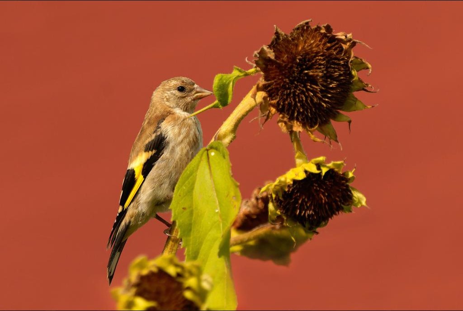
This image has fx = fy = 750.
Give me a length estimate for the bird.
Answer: 0.122 metres
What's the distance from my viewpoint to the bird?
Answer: 0.423 metres
